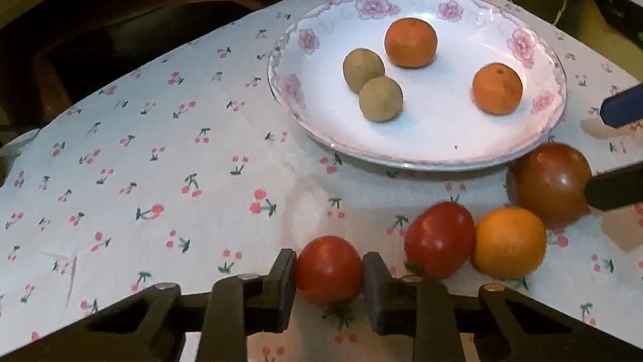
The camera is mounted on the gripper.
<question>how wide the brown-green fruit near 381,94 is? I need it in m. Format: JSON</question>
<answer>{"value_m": 0.024}</answer>
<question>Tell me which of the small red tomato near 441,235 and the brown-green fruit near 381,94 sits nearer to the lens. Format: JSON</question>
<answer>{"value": "small red tomato"}</answer>
